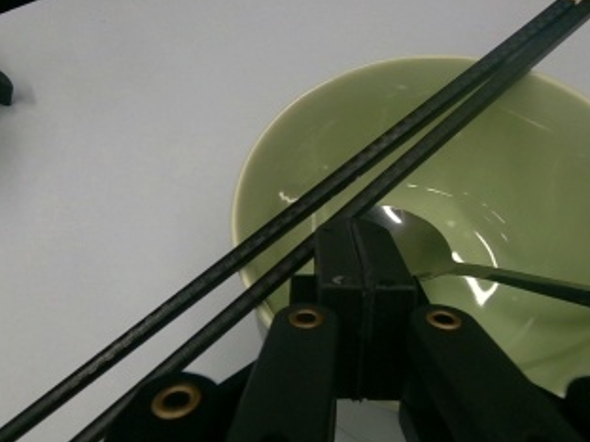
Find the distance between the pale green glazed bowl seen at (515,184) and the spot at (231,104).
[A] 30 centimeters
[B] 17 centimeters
B
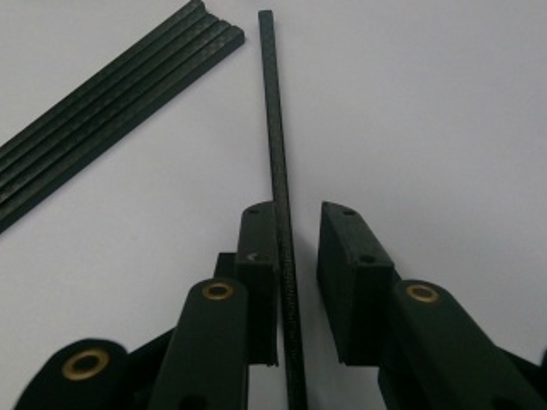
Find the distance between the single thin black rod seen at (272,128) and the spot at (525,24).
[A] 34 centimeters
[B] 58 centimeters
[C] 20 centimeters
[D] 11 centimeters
D
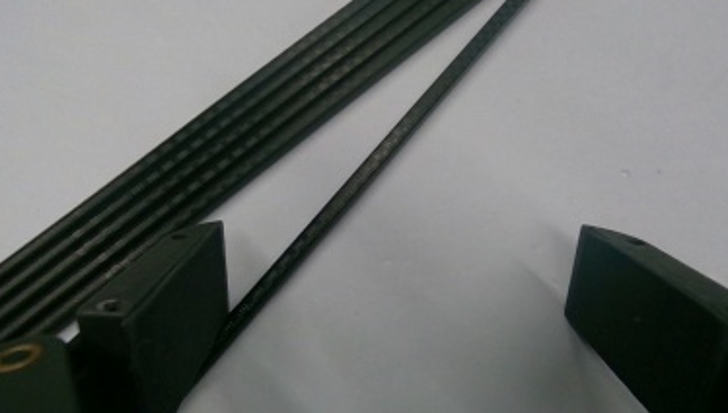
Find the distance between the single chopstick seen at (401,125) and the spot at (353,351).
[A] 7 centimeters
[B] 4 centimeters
A
